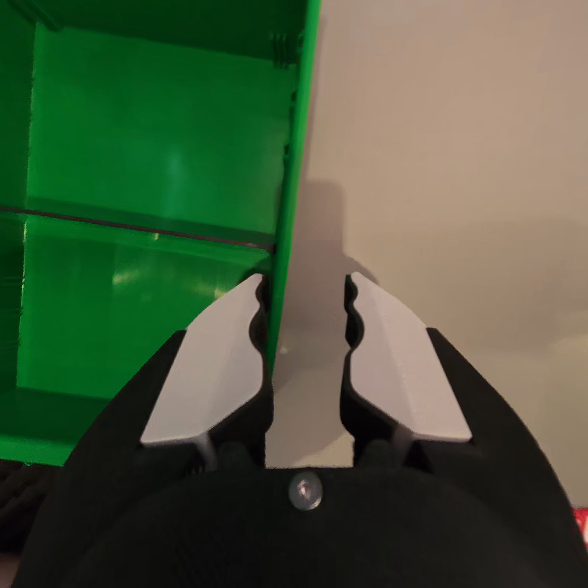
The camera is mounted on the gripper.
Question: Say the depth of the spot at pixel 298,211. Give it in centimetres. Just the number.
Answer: 21.1

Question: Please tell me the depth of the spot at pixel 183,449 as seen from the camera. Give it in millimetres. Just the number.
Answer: 62

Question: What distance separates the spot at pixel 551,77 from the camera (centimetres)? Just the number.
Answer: 19.2

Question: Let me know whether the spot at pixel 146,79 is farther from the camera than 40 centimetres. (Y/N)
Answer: N

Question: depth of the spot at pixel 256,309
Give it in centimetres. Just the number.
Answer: 10.4

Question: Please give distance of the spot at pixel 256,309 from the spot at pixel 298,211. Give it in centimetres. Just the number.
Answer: 12.6

